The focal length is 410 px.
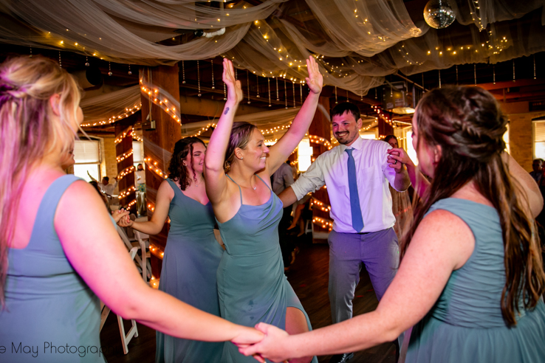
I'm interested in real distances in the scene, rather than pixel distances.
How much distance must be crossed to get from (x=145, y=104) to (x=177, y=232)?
7.33 ft

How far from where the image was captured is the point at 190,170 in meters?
2.81

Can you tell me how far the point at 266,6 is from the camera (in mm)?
3394

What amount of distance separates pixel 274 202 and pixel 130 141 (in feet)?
27.8

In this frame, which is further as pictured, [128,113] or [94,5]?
[128,113]

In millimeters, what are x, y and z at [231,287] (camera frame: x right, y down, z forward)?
(-197, 509, 1969)

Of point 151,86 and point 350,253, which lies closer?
point 350,253

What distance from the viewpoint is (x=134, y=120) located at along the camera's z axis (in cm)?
958

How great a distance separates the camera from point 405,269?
1025mm

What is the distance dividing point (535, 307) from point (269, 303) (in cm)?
109

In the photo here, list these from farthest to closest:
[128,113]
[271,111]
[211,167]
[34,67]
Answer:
[271,111] → [128,113] → [211,167] → [34,67]

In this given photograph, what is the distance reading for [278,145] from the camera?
7.99 ft

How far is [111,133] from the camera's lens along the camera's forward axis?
46.6 feet

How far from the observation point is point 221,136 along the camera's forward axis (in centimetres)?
164

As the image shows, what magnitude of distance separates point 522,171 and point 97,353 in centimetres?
139

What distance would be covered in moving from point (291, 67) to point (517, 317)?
4.02m

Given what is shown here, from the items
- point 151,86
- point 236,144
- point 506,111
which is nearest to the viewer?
point 236,144

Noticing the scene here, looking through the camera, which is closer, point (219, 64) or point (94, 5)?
point (94, 5)

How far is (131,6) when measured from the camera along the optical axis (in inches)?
111

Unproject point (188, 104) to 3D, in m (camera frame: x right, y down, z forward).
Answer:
(-1.68, -1.55, 8.29)

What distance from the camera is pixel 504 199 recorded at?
1076 millimetres

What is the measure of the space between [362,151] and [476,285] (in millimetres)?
1970

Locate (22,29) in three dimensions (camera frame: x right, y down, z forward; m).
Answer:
(-1.78, -1.08, 2.91)
